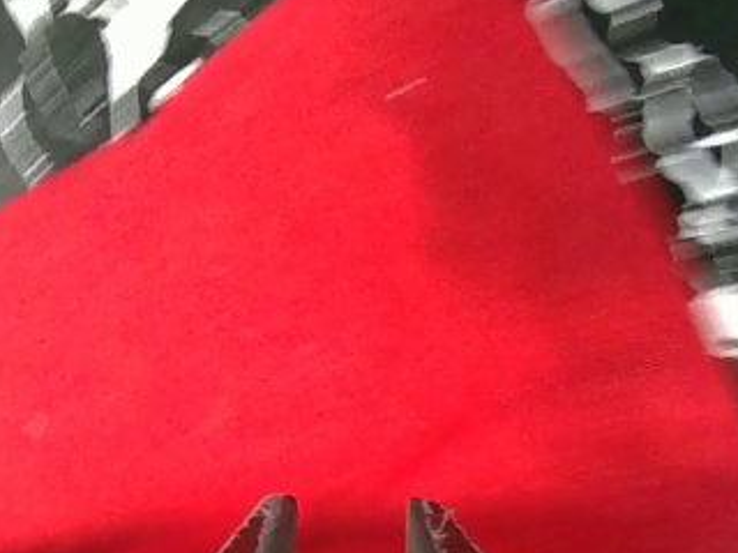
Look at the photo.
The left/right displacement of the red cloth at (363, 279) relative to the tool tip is 0.1 in right.
